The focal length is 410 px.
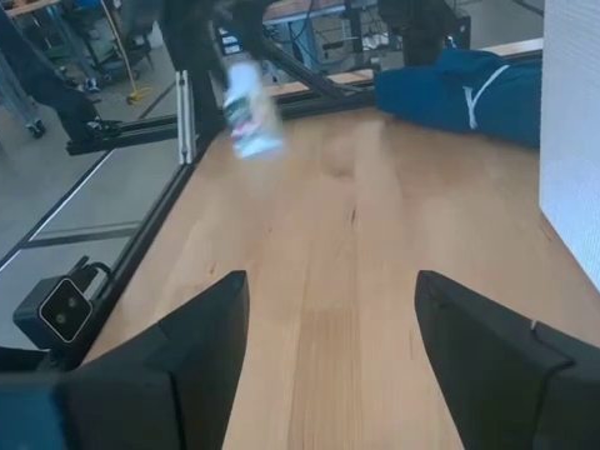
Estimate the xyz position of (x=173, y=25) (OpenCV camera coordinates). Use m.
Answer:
(-0.186, -0.293, 0.594)

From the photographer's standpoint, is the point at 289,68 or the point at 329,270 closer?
the point at 329,270

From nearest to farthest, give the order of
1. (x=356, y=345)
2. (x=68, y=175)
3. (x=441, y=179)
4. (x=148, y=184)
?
(x=356, y=345), (x=441, y=179), (x=148, y=184), (x=68, y=175)

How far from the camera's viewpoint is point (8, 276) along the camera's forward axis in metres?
1.875

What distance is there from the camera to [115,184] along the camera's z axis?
2.373m

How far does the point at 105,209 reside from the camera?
7.034 feet

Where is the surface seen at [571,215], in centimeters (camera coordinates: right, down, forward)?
(21.0, -0.7, 31.1)

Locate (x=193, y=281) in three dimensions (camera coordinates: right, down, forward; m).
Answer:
(-0.102, 0.054, 0.387)

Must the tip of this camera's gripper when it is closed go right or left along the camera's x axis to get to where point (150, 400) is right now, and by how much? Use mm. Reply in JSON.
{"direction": "left", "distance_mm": 29}

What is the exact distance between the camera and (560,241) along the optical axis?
1.075 feet

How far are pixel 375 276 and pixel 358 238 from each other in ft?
0.184

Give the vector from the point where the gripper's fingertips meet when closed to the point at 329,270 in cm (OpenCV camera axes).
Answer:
(1.5, 2.2, 25.0)

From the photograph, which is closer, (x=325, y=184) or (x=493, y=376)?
(x=493, y=376)

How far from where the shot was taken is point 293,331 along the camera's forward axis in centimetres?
31.3

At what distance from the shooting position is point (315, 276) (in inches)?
14.05

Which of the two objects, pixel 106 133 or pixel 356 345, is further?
pixel 106 133

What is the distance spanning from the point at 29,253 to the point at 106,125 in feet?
5.340

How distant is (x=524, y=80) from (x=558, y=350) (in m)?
0.451

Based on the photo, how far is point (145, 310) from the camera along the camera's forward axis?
36.7cm

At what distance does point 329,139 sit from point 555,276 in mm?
348

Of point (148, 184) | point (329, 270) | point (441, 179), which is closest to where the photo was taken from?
point (329, 270)

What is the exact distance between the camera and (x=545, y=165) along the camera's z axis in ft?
1.122

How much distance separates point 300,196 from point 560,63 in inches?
10.71

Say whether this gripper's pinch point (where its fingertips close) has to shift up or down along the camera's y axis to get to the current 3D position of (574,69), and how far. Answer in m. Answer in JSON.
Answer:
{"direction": "up", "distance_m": 0.122}

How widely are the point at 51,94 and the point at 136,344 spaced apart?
76.1cm

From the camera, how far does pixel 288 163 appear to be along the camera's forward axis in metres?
0.539

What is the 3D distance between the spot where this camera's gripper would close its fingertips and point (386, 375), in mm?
183
